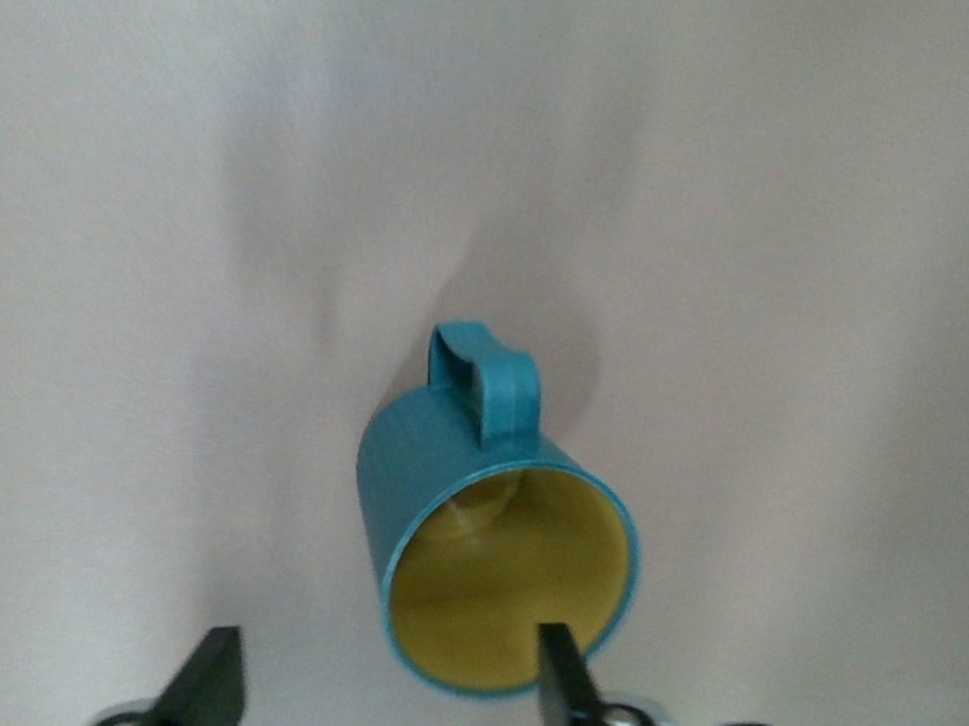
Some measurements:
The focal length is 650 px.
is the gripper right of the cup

No.

